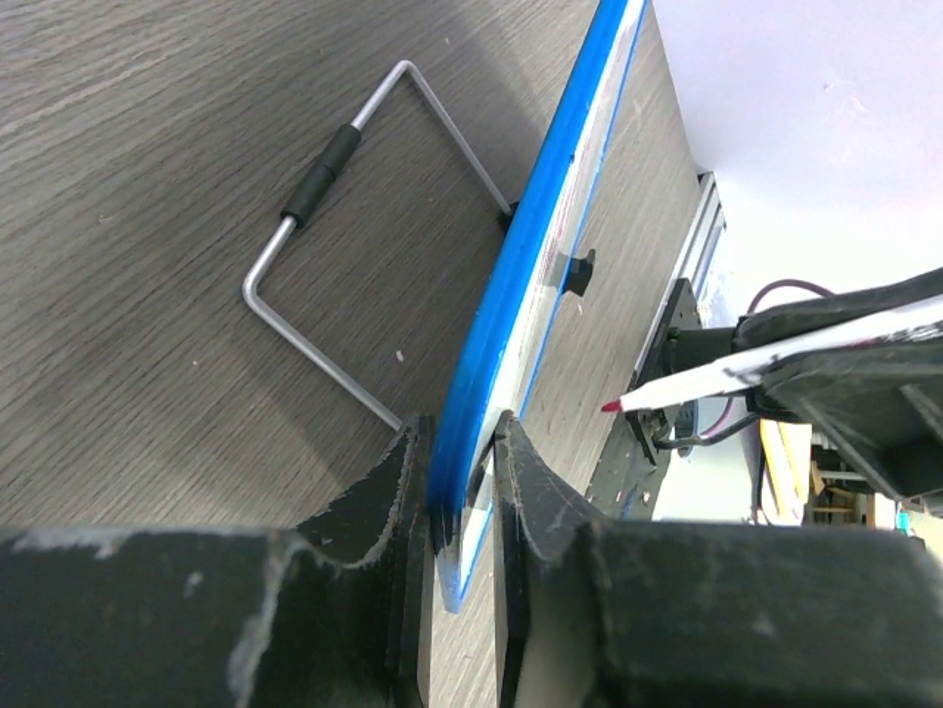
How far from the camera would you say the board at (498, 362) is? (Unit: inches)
4.3
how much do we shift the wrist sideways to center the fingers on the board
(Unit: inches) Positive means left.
-0.3
